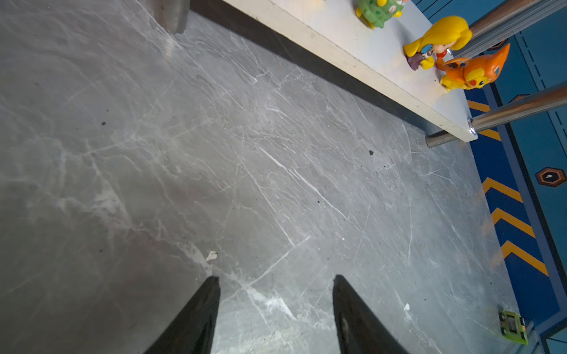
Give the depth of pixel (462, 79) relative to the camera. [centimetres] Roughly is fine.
approximately 28 centimetres

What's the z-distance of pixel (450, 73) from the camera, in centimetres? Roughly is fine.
approximately 29 centimetres

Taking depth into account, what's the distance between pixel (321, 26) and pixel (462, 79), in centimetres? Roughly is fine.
approximately 26 centimetres

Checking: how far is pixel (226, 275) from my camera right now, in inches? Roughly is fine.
approximately 6 inches

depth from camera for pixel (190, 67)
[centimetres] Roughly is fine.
approximately 16 centimetres

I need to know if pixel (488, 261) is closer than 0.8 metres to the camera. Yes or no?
yes

